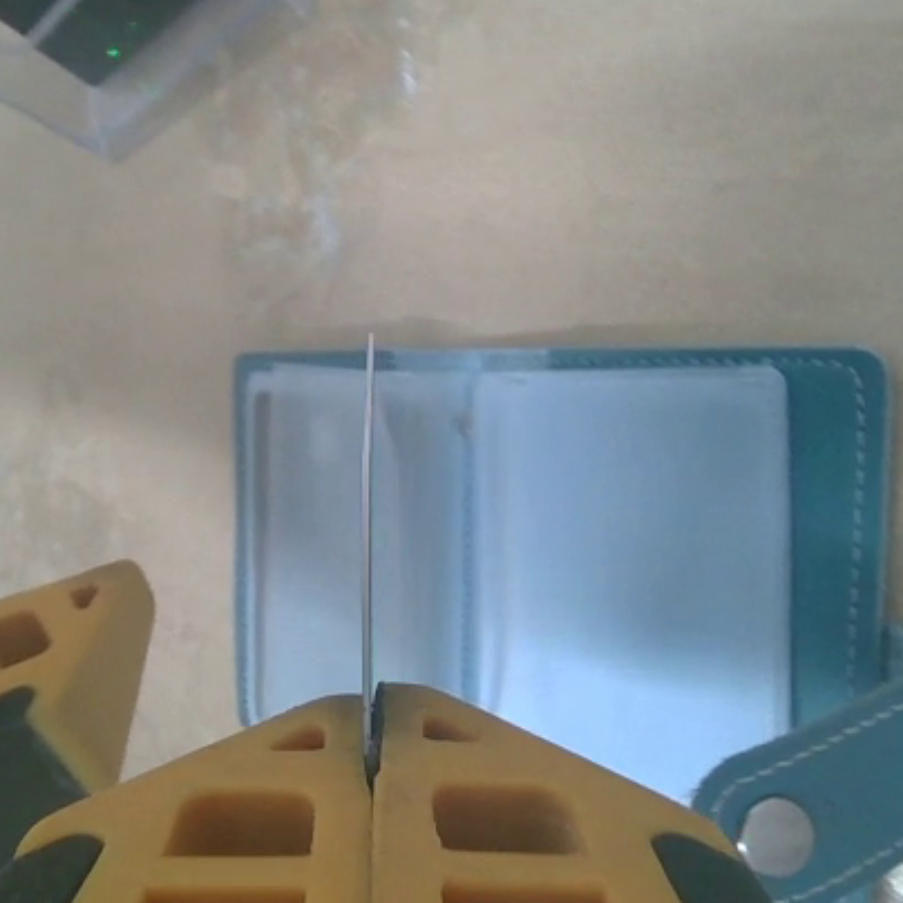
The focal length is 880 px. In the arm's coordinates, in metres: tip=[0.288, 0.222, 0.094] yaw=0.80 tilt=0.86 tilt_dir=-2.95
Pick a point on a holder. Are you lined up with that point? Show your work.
Holder: at (828, 468)
Going straight down, the gripper lands at: (695, 609)
Offset right in the image: about 0.022 m
Offset up in the image: about 0.025 m
Image right, in the arm's axes = (cos(yaw), sin(yaw)) = (cos(0.80), sin(0.80)) = (0.697, 0.717)
Image up, in the arm's axes = (-sin(yaw), cos(yaw)) = (-0.717, 0.697)
Move = offset right * image right + offset up * image up = 0.022 * (0.697, 0.717) + 0.025 * (-0.717, 0.697) = (-0.003, 0.033) m
Target = tip + move = (0.288, 0.222) + (-0.003, 0.033) = (0.285, 0.255) m
Length of the move = sqrt((-0.003)^2 + 0.033^2) = 0.033 m
Lined up (within 0.02 m)? 0.033 >= 0.02, so no
